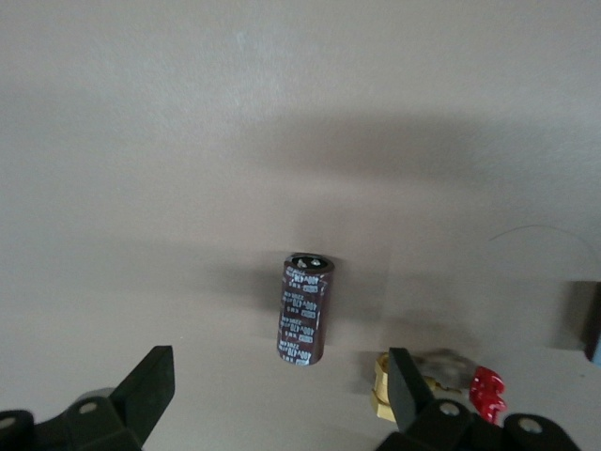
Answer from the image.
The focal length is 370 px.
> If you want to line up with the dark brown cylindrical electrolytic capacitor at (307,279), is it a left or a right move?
Should be right.
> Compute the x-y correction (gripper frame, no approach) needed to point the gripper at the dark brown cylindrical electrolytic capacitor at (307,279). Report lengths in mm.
Go 12 mm right and 31 mm up.
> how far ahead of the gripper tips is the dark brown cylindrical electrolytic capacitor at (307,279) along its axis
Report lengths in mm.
Around 42 mm to go.
